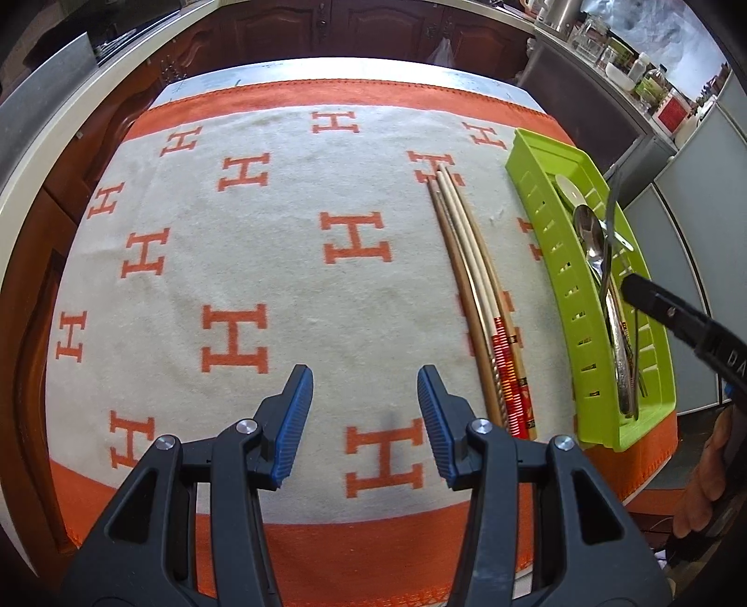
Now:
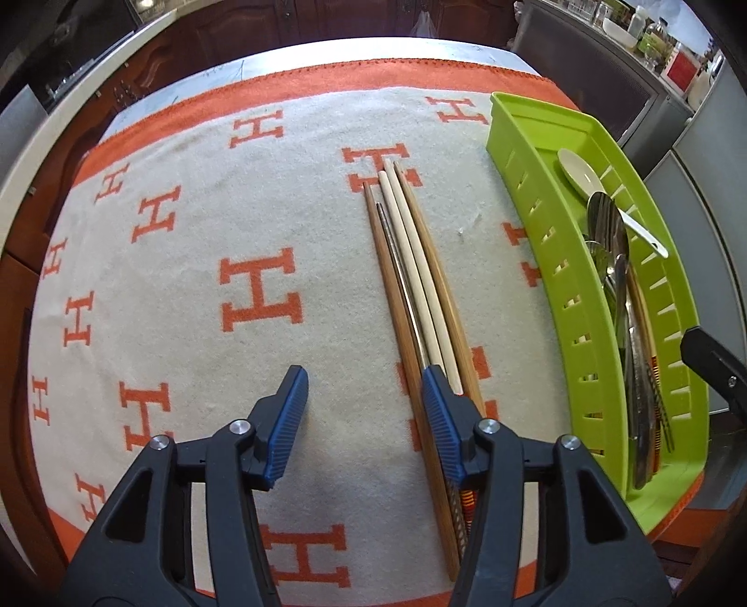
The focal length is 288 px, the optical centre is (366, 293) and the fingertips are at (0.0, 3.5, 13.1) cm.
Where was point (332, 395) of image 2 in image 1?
[416, 312]
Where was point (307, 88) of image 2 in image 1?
[370, 98]
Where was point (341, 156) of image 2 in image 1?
[407, 156]
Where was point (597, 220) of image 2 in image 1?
[580, 223]
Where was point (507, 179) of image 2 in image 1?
[520, 189]
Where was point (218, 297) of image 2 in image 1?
[321, 238]
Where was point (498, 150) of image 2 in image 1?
[515, 169]
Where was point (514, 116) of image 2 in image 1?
[530, 146]
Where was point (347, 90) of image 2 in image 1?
[403, 107]
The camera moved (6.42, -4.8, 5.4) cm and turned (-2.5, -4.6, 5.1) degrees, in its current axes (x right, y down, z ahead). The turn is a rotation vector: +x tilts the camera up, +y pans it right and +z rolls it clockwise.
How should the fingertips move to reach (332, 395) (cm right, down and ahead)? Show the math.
Same point in image 1: (416, 312)
Lens distortion: small
Corrected for the turn = (416, 312) rotated by (2.5, 4.6, -5.1) degrees = (441, 294)
Disparity in x = 441 - 332 = 109 px
Pixels from centre = 441 - 366 = 75 px
Depth = (focal length · move right - pixels from centre · move ahead) / disparity = (288 · 6.42 - 75 · 5.4) / 109 = (1848.96 - 405) / 109 = 1443.96 / 109 = 13.2 cm
Right of the camera ≈ -1.6 cm
Down from the camera ≈ 4.9 cm
Offset = (right, down, depth) - fingertips = (-1.6, 4.9, 13.2) - (0.0, 3.5, 13.1) = (-1.6, 1.4, 0.1) cm
Would closing now pinch that exact spot? maybe
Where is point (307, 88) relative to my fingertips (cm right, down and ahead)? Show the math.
Same point in image 1: (370, 98)
Lens distortion: too large to triangulate
Depth ≈ 22.3 cm
Right of the camera ≈ -5.7 cm
Down from the camera ≈ -19.9 cm
Offset = (right, down, depth) - fingertips = (-5.7, -19.9, 22.3) - (0.0, 3.5, 13.1) = (-5.7, -23.4, 9.2) cm
Would closing now pinch that exact spot? no
